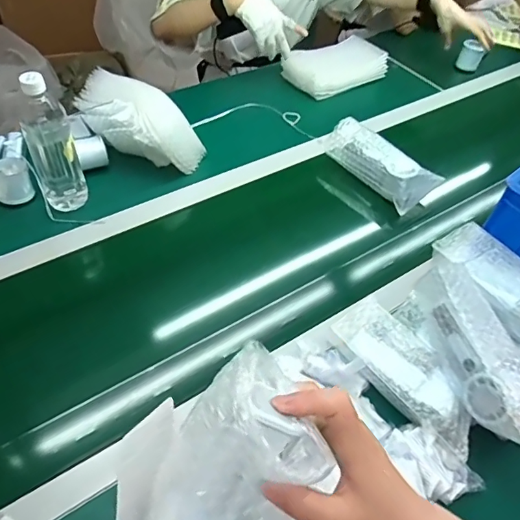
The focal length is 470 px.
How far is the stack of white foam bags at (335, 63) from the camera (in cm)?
107.6
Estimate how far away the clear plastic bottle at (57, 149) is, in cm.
71.8
